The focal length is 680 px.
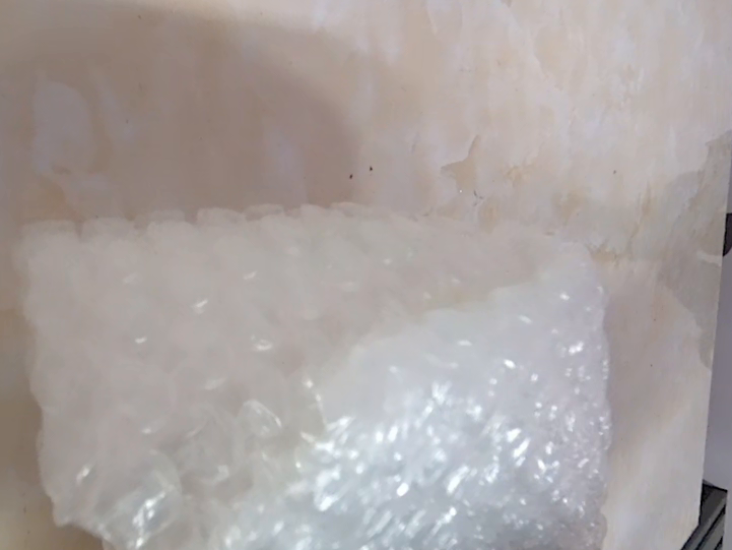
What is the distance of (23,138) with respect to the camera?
0.12m

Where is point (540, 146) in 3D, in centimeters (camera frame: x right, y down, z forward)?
(6.8, -4.8, 31.1)

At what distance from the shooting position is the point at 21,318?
117 mm

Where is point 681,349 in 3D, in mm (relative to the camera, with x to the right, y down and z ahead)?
(214, 53, 543)

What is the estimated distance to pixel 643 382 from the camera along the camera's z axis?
466 mm

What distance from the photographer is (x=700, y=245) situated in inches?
21.97

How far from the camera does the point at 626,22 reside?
1.266 ft

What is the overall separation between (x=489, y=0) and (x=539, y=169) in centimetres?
7.4

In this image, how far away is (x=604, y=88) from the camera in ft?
1.20

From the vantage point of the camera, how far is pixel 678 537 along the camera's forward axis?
59.2 centimetres

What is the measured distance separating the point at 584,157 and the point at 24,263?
0.29 m

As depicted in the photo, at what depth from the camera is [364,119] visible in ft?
0.67

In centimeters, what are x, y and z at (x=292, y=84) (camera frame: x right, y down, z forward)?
(-2.0, -4.5, 17.8)

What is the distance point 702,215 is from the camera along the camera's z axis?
0.56 meters
